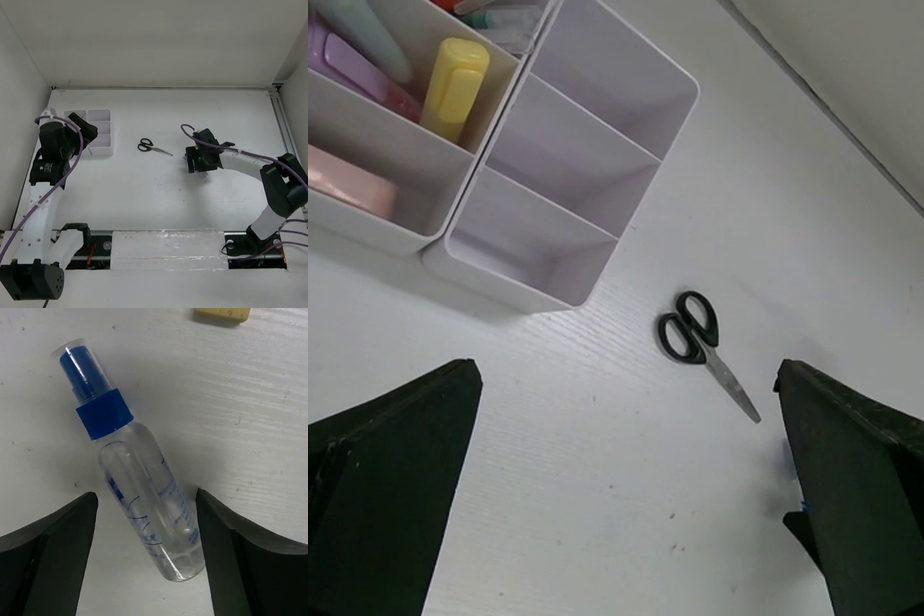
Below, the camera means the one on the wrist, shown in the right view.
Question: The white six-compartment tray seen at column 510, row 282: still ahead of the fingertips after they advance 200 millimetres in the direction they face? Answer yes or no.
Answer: No.

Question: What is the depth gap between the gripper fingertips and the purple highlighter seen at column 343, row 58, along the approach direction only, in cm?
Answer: 16.3 centimetres.

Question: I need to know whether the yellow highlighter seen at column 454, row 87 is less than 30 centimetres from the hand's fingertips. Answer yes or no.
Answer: Yes.

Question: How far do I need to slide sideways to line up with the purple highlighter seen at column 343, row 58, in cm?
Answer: 13.9 centimetres left.

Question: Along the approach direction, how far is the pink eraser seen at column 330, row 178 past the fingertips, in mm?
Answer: 146 millimetres.

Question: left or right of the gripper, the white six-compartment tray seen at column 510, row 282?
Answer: Left.

